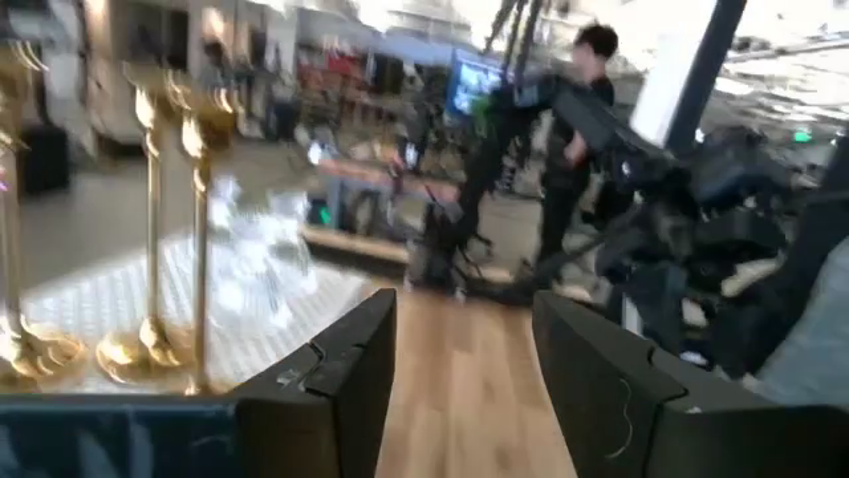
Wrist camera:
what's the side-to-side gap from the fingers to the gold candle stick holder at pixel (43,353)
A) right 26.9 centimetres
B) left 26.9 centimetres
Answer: B)
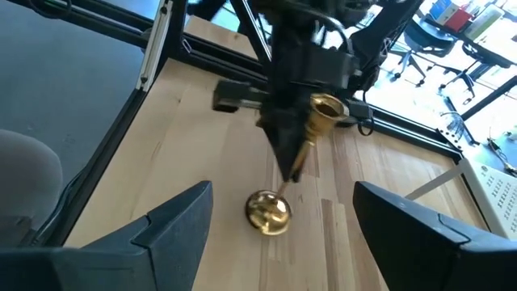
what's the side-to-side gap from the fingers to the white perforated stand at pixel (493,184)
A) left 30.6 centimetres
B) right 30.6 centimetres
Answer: B)
